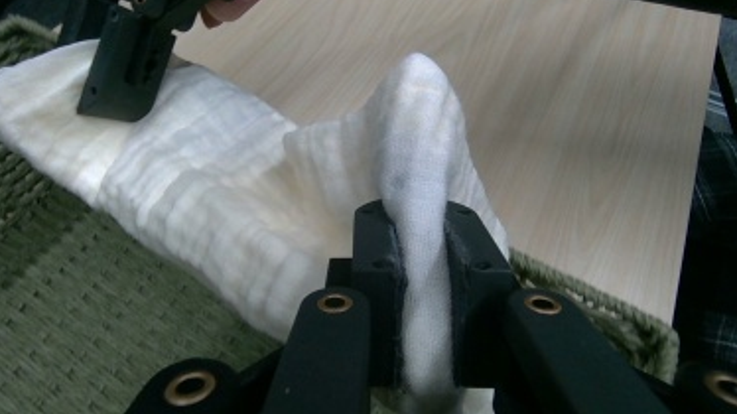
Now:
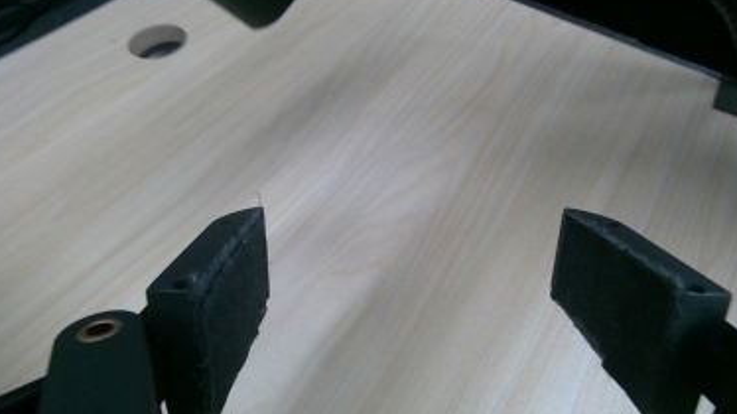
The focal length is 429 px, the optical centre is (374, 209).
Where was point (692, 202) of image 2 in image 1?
[625, 45]
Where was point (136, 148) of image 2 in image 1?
[236, 43]
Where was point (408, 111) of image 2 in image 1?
[425, 6]
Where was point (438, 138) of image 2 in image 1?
[450, 21]
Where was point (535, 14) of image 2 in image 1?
out of view
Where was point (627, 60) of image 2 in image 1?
out of view
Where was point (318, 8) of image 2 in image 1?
out of view
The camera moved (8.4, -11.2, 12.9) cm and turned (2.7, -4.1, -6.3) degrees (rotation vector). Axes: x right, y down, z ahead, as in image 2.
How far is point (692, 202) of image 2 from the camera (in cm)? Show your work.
In image 1: (625, 45)
Lens distortion: small
Without the rotation = (625, 45) rotated by (-2.7, 4.1, 6.3) degrees = (680, 92)
Shift in y = 92 - 202 = -110 px
Pixels from centre = 92 - 209 = -117 px
Depth = (focal length * move down - pixels from centre * move ahead) / shift = (429 * (-11.2) - (-117) * 12.9) / (-110) = (-4804.8 - (-1509.3)) / (-110) = -3295.5 / (-110) = 30.0 cm
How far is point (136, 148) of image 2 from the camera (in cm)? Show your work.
In image 1: (236, 43)
Lens distortion: small
Without the rotation = (236, 43) rotated by (-2.7, 4.1, 6.3) degrees = (288, 57)
Shift in x = 288 - 136 = 152 px
Pixels from centre = 288 - 374 = -86 px
Depth = (focal length * move right - pixels from centre * move ahead) / shift = (429 * 8.4 - (-86) * 12.9) / 152 = (3603.6 - (-1109.4)) / 152 = 4713 / 152 = 31.0 cm
